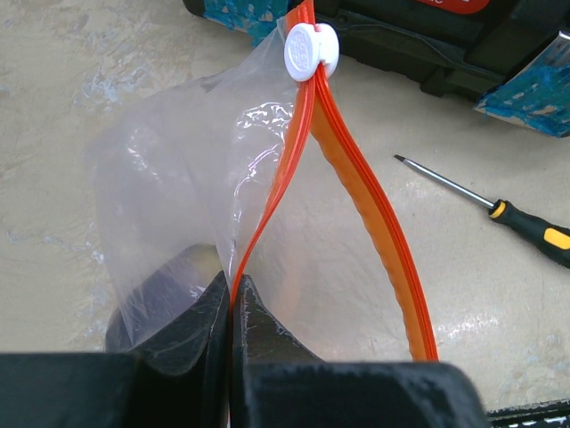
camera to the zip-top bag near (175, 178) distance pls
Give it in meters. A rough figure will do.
0.35m.

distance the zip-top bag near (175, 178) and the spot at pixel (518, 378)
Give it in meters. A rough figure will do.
0.36m.

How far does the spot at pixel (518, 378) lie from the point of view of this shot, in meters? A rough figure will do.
0.36m.

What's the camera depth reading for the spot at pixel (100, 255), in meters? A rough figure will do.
0.35m.

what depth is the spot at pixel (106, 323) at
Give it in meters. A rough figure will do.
0.34m.

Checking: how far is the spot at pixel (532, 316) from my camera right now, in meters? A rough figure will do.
0.36m.

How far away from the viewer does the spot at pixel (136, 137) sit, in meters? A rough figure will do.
0.36m.

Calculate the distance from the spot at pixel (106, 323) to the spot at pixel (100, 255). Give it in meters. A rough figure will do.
0.06m.

